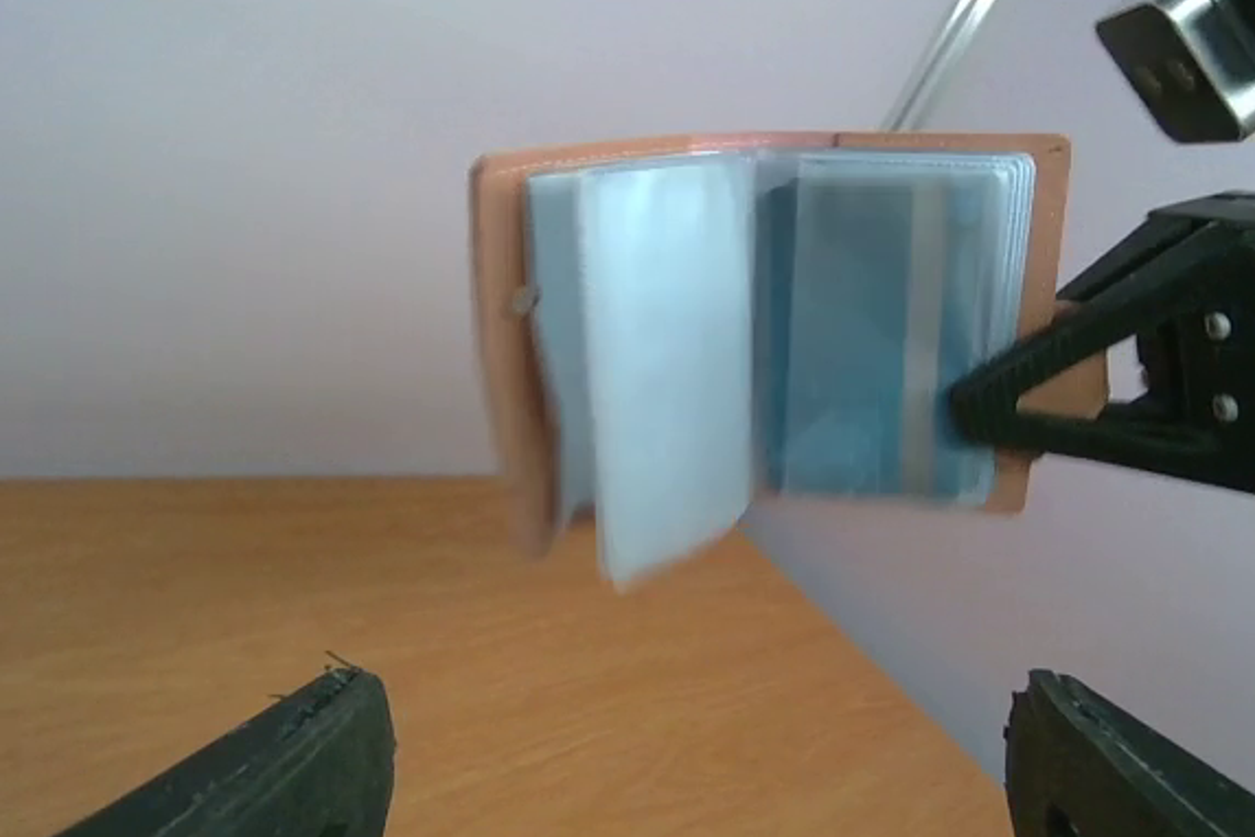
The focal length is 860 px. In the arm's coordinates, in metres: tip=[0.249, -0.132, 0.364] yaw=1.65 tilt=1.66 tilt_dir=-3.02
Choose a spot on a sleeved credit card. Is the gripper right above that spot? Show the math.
Sleeved credit card: at (888, 336)
Spot straight below the gripper: below the image
Error right in the image ≈ 0.039 m
Error up in the image ≈ 0.142 m
Image right, in the arm's axes = (cos(yaw), sin(yaw)) = (cos(1.65), sin(1.65)) = (-0.079, 0.997)
Image up, in the arm's axes = (-sin(yaw), cos(yaw)) = (-0.997, -0.079)
Move = error right × image right + error up × image up = 0.039 × (-0.079, 0.997) + 0.142 × (-0.997, -0.079) = (-0.145, 0.028) m
Goal = tip + move = (0.249, -0.132) + (-0.145, 0.028) = (0.104, -0.104) m
Length of the move = √((-0.145)² + 0.028²) = 0.148 m
Lined up (within 0.02 m)? 0.148 ≥ 0.02, so no
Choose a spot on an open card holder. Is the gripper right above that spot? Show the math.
Open card holder: at (767, 314)
Spot straight below the gripper: below the image
Error right in the image ≈ 0.010 m
Error up in the image ≈ 0.148 m
Image right, in the arm's axes = (cos(yaw), sin(yaw)) = (cos(1.65), sin(1.65)) = (-0.079, 0.997)
Image up, in the arm's axes = (-sin(yaw), cos(yaw)) = (-0.997, -0.079)
Move = error right × image right + error up × image up = 0.010 × (-0.079, 0.997) + 0.148 × (-0.997, -0.079) = (-0.148, -0.002) m
Goal = tip + move = (0.249, -0.132) + (-0.148, -0.002) = (0.101, -0.134) m
Length of the move = √((-0.148)² + (-0.002)²) = 0.148 m
Lined up (within 0.02 m)? 0.148 ≥ 0.02, so no
